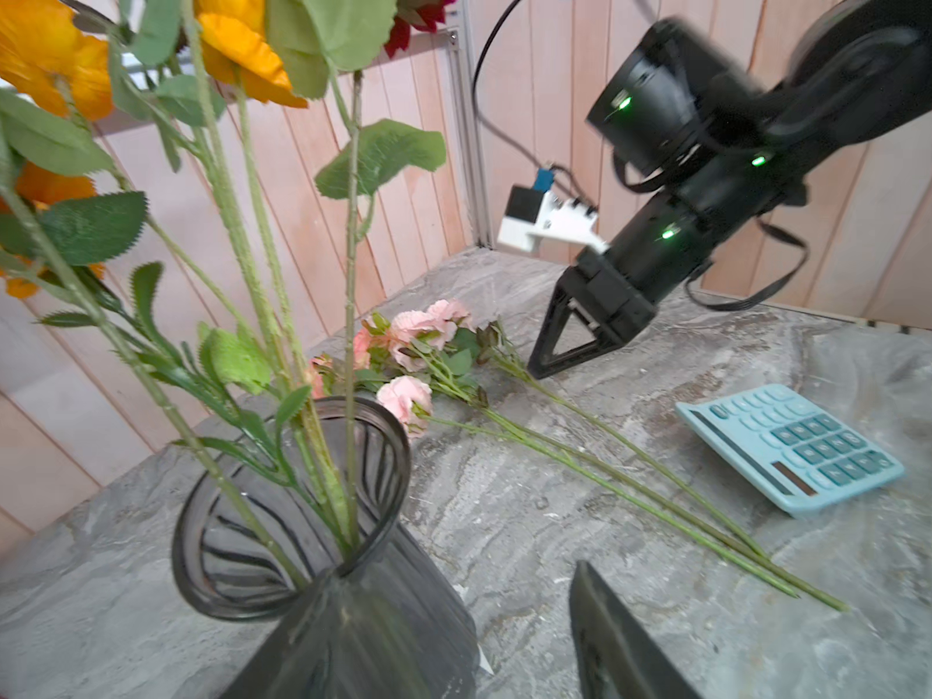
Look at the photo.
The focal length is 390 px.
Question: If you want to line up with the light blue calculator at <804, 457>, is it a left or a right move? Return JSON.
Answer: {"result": "right"}

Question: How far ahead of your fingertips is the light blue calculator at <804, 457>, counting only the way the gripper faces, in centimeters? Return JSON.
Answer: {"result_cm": 19.6}

